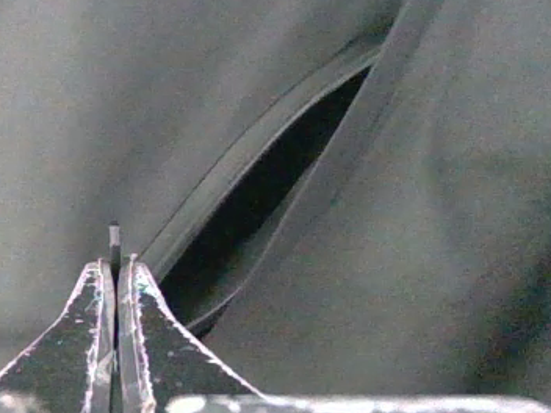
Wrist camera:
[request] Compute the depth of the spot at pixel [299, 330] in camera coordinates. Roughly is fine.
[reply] about 20 centimeters
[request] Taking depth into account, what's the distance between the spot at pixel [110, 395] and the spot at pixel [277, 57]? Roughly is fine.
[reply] about 15 centimeters
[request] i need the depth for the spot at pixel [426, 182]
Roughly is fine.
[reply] about 20 centimeters
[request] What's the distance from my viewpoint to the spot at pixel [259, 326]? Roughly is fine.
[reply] about 20 centimeters
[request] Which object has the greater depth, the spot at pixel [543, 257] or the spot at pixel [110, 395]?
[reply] the spot at pixel [543, 257]
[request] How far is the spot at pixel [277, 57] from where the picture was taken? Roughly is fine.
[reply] about 21 centimeters
